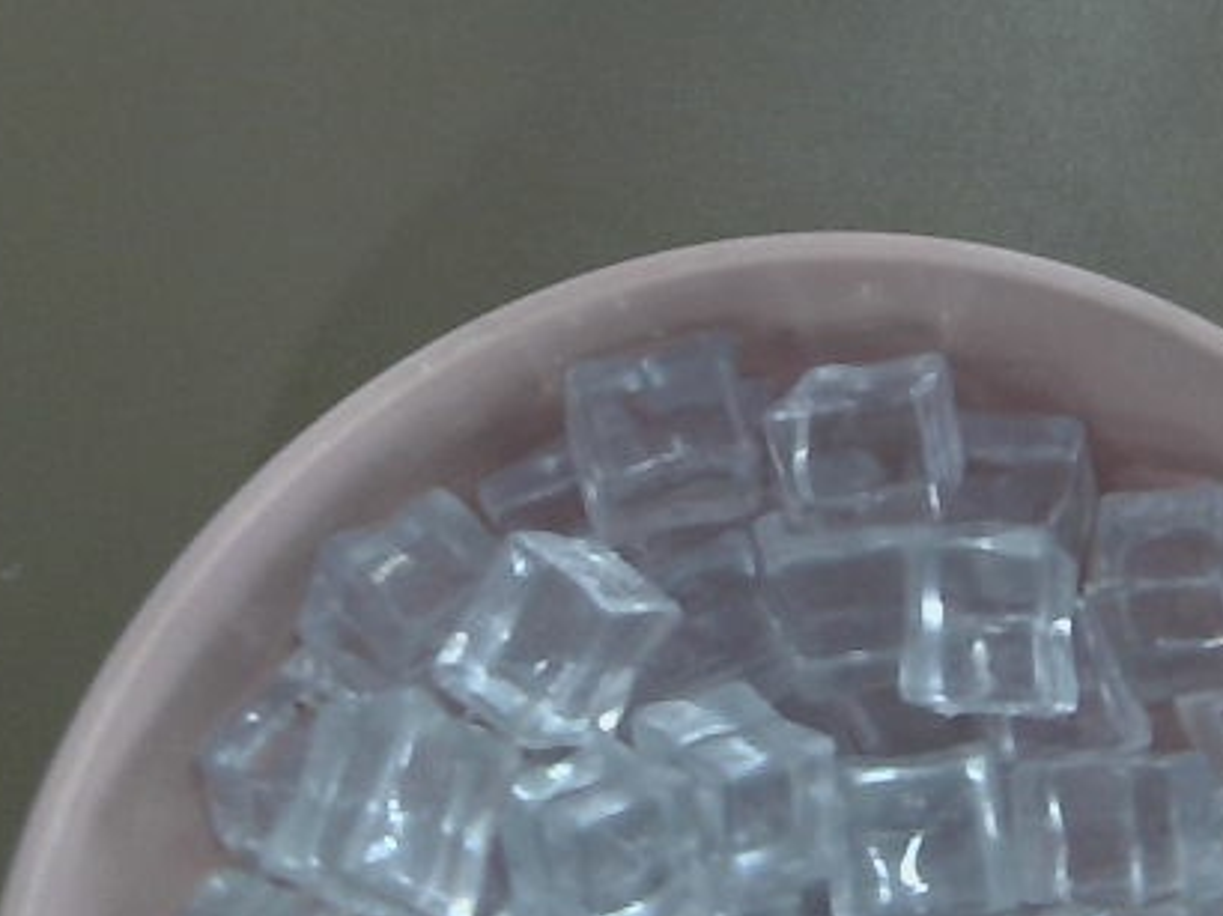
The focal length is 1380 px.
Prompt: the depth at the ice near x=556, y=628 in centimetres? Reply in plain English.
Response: The depth of the ice near x=556, y=628 is 19 cm.

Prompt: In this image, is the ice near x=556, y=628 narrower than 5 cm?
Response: yes

